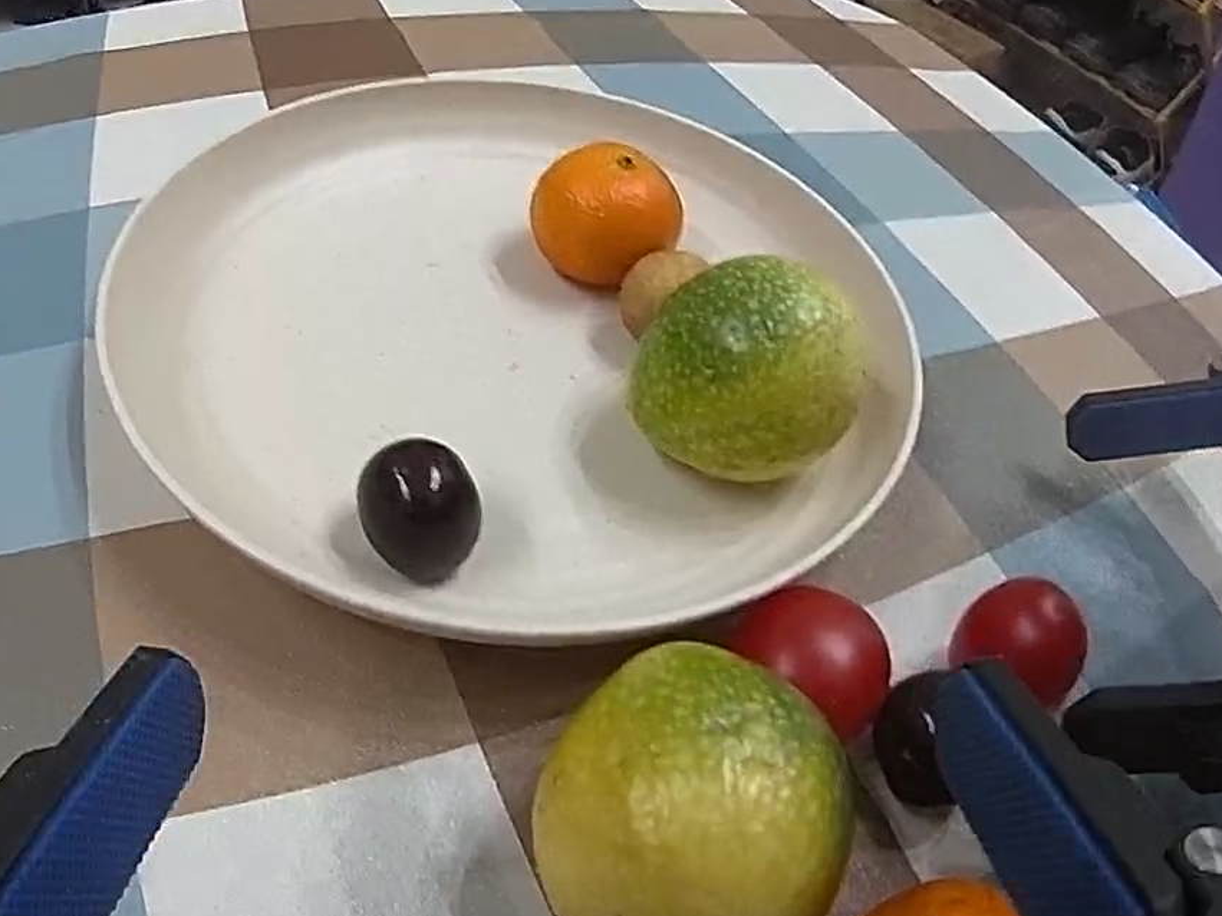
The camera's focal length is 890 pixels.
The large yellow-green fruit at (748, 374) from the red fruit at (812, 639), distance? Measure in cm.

5.3 centimeters.

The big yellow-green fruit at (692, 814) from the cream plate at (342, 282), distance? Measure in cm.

16.9 centimeters.

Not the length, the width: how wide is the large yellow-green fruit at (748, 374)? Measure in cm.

4.6 centimeters.

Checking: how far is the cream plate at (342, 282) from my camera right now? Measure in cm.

22.8 centimeters.

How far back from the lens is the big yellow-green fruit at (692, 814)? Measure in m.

0.102 meters.

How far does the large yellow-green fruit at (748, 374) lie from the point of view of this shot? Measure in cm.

16.8 centimeters.

